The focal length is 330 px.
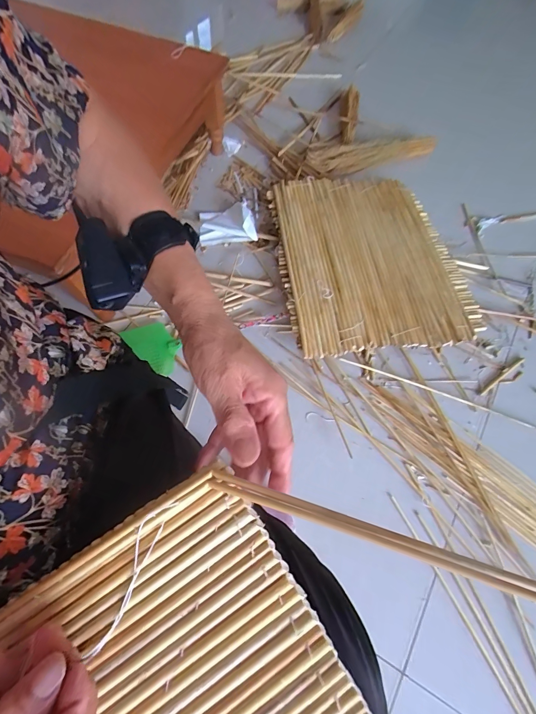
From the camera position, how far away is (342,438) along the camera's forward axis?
67.9 cm

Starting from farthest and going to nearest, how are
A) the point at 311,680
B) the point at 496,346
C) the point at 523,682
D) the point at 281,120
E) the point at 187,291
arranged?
the point at 281,120
the point at 496,346
the point at 523,682
the point at 187,291
the point at 311,680

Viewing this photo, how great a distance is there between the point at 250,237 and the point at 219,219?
9.9 cm

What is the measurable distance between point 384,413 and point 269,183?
0.663 meters

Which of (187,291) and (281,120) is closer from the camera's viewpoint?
(187,291)

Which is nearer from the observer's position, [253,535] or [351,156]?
[253,535]

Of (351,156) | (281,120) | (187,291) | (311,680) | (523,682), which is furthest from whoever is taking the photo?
(281,120)

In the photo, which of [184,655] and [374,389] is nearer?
[184,655]

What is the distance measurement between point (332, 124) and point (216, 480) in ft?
3.482

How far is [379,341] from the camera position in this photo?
712 millimetres

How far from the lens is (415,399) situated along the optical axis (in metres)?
0.711

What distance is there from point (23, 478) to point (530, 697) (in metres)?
0.810

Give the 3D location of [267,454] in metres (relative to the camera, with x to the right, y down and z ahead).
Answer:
(-0.001, 0.074, 0.252)

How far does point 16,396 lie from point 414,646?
696mm

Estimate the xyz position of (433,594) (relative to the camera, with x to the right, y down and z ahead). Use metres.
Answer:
(0.289, 0.415, 0.578)

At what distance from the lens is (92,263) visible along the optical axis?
10.39 inches

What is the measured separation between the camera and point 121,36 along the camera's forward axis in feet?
2.578

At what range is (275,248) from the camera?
81.0 cm

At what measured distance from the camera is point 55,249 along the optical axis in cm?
58.2

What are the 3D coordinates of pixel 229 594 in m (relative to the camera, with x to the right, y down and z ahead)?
(-0.023, 0.145, 0.202)

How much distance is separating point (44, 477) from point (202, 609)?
0.150 metres

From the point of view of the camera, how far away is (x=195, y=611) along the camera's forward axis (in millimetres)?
202

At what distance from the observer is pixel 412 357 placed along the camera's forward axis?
29.43 inches
